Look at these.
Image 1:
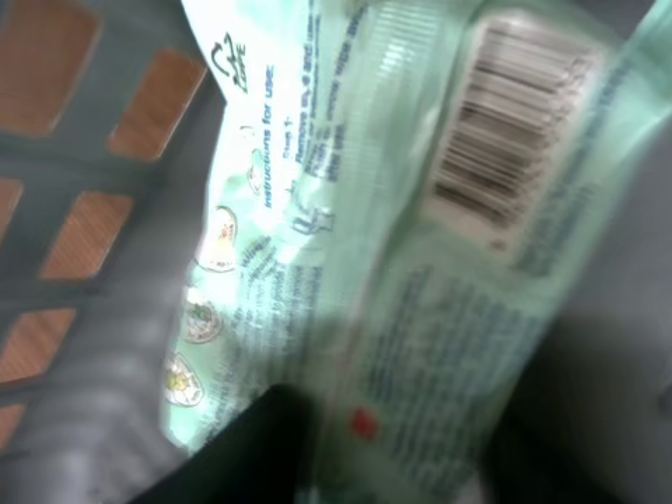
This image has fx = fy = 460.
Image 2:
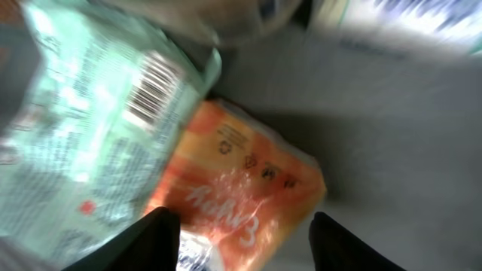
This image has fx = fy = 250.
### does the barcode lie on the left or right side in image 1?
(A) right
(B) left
A

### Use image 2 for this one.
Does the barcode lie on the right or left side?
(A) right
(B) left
B

